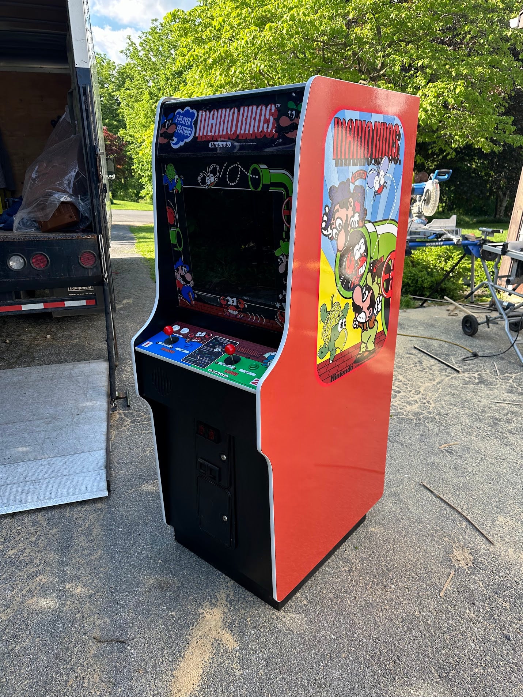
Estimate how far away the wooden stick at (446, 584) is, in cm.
241.4
